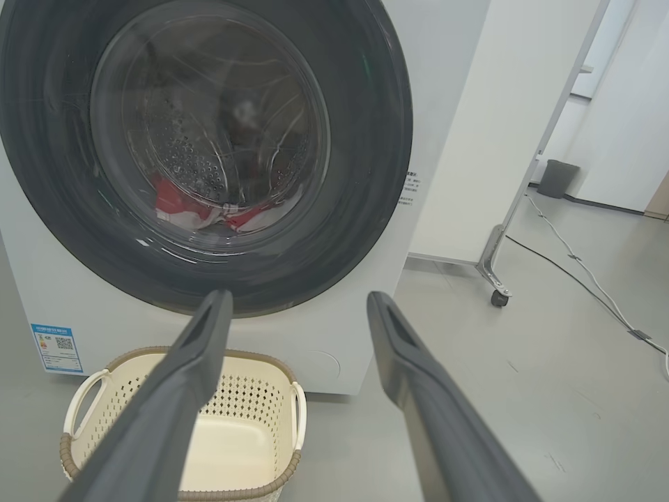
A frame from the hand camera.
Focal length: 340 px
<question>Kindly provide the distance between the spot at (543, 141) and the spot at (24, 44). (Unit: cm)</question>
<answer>about 129.2 centimetres</answer>
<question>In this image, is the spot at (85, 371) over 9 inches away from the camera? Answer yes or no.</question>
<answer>yes</answer>
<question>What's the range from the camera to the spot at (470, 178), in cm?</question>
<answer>about 118.9 centimetres</answer>
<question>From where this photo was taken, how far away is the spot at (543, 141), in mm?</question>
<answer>about 1147 millimetres</answer>
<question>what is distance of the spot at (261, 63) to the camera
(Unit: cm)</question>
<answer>about 41.9 centimetres</answer>
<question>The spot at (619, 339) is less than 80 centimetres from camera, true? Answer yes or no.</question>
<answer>no</answer>
